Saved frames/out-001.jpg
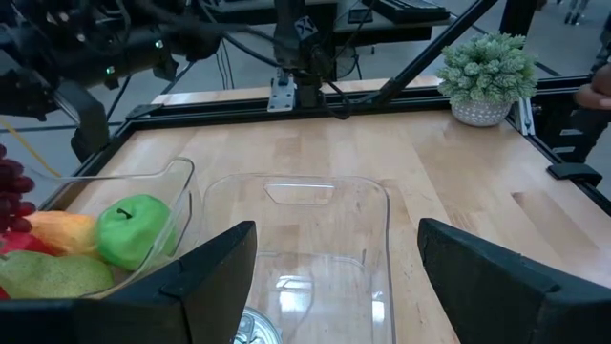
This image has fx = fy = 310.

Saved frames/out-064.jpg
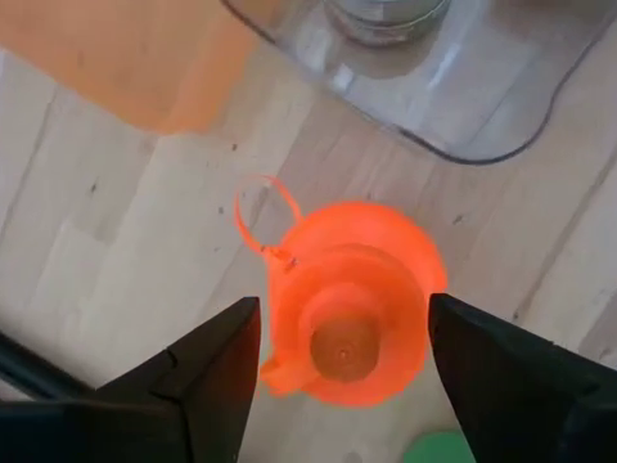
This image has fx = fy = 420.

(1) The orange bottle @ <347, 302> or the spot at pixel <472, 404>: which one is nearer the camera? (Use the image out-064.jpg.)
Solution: The spot at pixel <472, 404>.
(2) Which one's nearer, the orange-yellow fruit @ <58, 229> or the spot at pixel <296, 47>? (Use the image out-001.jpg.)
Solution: The orange-yellow fruit @ <58, 229>.
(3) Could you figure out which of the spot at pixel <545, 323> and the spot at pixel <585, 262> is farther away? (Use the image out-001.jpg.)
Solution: The spot at pixel <585, 262>.
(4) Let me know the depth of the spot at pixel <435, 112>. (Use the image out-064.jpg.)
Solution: 28 centimetres.
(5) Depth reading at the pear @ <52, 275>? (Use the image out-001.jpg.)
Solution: 27 centimetres.
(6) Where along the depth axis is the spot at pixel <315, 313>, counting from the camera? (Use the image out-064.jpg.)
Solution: 11 centimetres.
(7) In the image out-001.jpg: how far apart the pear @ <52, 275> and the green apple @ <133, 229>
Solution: 7 centimetres.
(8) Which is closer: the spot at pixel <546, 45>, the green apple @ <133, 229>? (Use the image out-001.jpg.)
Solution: The green apple @ <133, 229>.
